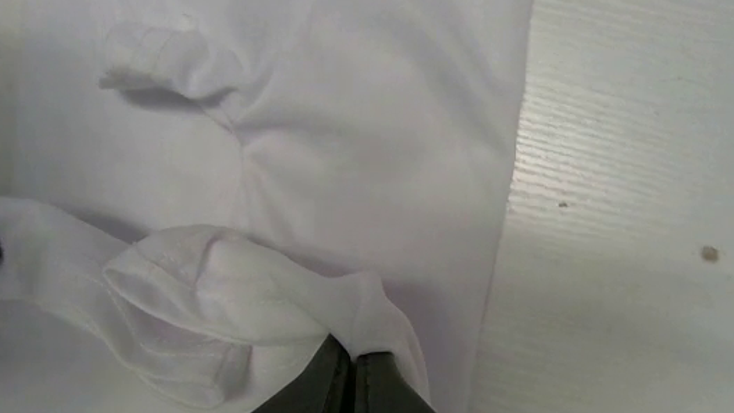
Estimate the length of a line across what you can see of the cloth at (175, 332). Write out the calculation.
True size ≈ 5.9 cm
Opposite edges: (167, 395), (191, 227)
Size in pixels = √((191 − 167)² + (395 − 227)²) = 170 px
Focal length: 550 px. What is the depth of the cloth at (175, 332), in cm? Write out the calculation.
Distance = focal length × true size / size in pixels = 550 × 5.9 / 170 = 19.1 cm
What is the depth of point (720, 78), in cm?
18.9
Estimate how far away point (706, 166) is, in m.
0.193
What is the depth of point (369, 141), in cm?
21.1
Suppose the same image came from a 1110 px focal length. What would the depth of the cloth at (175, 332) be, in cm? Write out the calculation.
Distance = focal length × true size / size in pixels = 1110 × 5.9 / 170 = 38.5 cm
